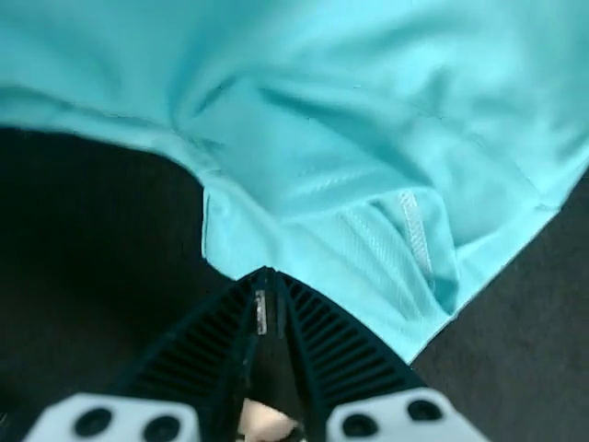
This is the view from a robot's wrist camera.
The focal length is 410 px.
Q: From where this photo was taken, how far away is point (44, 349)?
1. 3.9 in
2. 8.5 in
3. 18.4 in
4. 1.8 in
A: 2.
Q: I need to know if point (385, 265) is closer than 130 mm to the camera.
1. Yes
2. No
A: 2.
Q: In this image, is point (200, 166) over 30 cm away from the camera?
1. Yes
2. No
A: 2.
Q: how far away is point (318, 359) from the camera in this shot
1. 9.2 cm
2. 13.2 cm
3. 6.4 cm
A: 1.
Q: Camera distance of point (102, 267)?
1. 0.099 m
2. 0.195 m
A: 2.
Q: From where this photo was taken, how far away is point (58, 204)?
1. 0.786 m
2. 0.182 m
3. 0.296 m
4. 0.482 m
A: 2.
